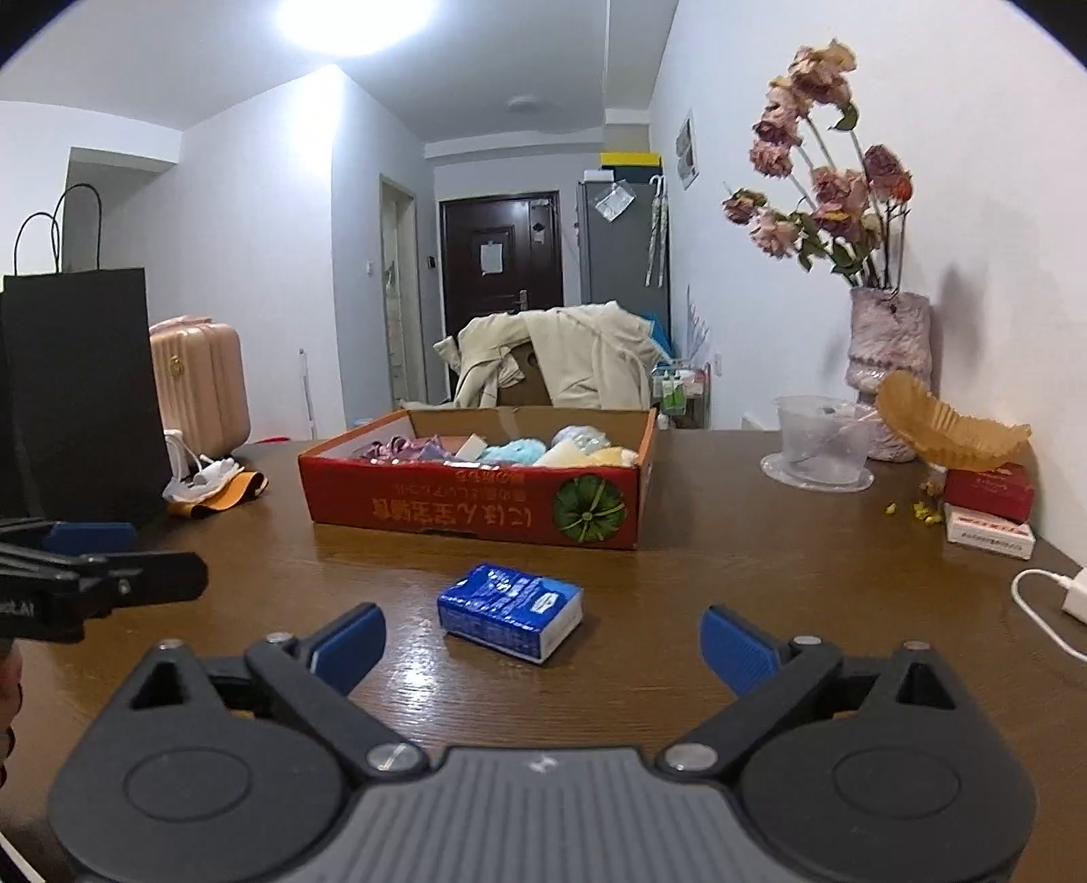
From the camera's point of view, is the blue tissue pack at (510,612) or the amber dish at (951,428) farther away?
The amber dish is the more distant one.

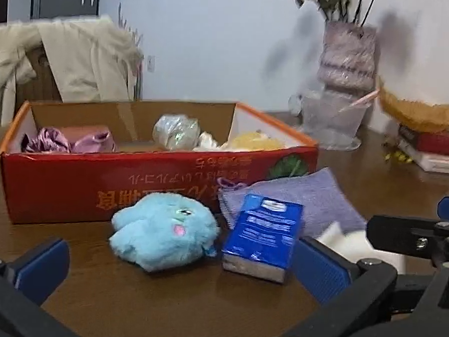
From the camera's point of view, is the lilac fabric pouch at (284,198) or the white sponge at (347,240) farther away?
The lilac fabric pouch is the more distant one.

